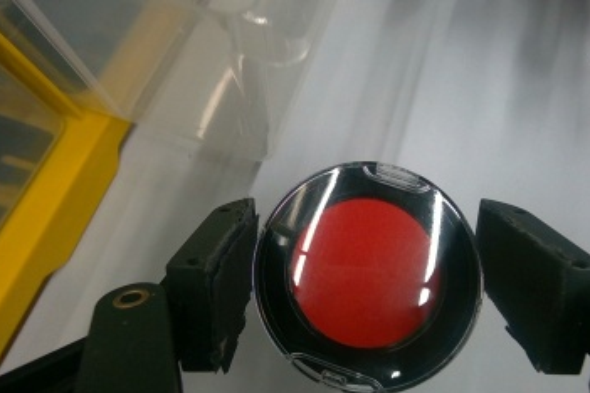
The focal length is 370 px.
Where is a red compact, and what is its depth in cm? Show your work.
Location: (367, 286)
Edge pixels: (299, 186), (437, 370)
Size in the image = √((437 - 299)² + (370 - 186)²) = 230 px
Actual size ≈ 5.3 cm
Distance from the camera = focal length · actual size / size in the image = 370 · 5.3 / 230 = 8.5 cm
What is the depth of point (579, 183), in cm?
19.1
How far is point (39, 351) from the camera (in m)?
0.148
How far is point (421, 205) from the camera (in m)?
0.091
